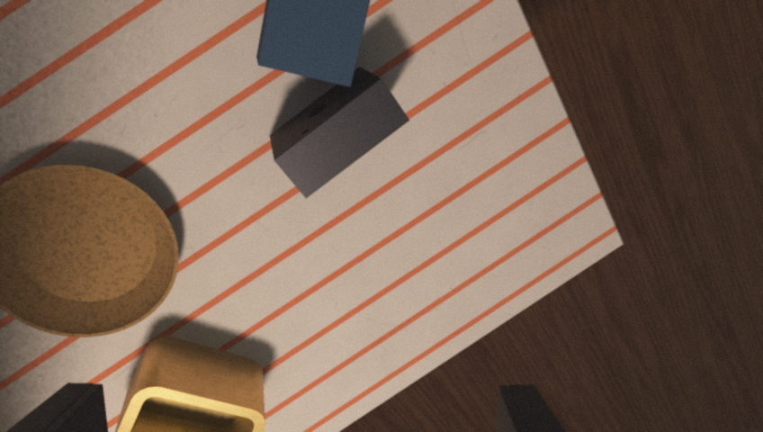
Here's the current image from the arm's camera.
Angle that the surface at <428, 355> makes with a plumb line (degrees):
90
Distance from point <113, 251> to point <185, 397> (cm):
12.0
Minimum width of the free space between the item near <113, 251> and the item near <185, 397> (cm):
2.9
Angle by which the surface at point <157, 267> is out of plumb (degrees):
43
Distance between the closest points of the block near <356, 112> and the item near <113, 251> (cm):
8.9
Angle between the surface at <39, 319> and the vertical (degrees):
32
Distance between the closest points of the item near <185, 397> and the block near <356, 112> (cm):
16.9
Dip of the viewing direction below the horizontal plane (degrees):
65
